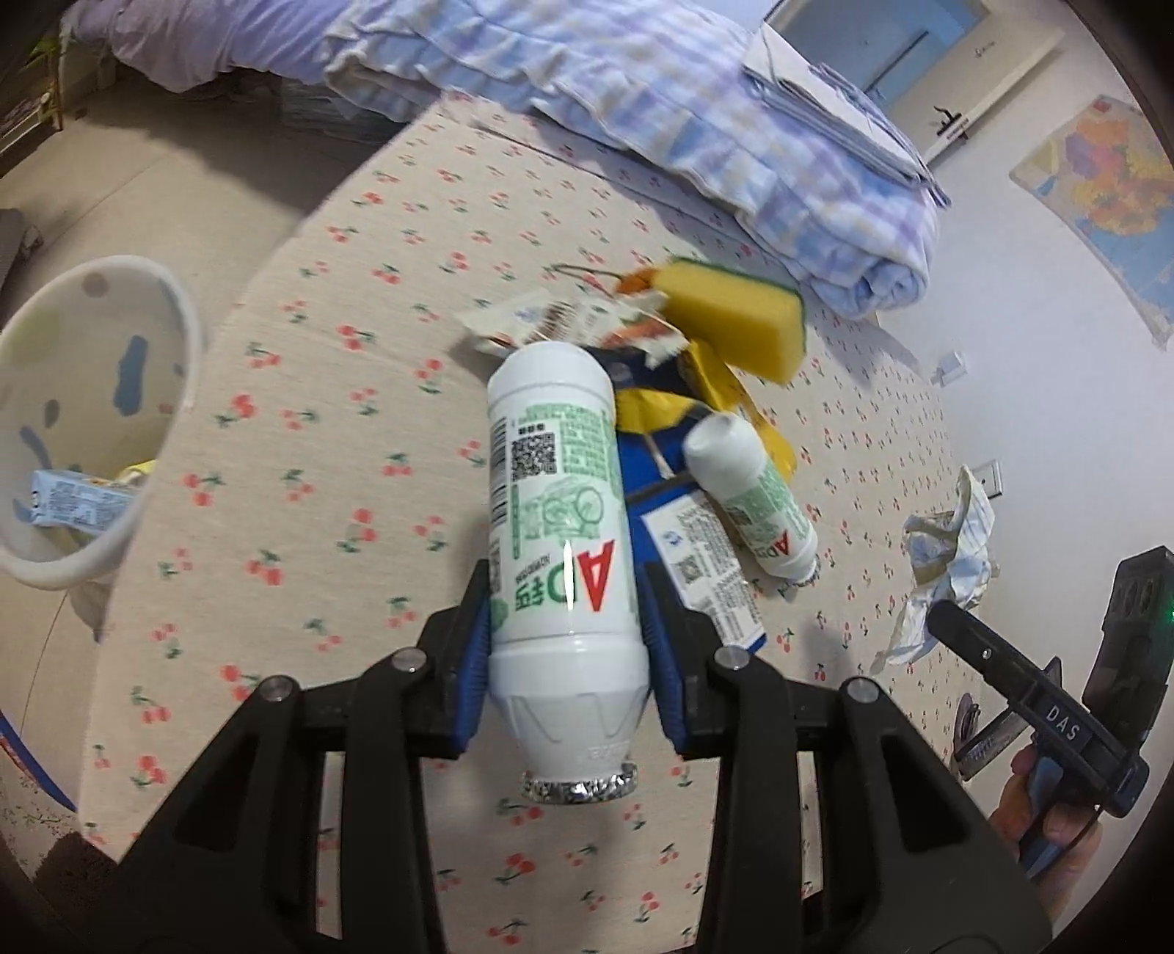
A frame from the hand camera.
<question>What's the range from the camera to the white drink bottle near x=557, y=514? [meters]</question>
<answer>0.096 m.</answer>
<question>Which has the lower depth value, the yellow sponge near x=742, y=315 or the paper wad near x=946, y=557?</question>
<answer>The paper wad.</answer>
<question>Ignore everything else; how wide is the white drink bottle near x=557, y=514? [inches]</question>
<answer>1.3 in.</answer>
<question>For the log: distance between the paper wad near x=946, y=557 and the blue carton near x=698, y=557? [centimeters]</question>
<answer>12.4 cm.</answer>
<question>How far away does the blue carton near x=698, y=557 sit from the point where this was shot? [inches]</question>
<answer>7.6 in.</answer>
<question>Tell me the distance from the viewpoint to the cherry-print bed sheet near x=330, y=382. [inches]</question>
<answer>6.9 in.</answer>
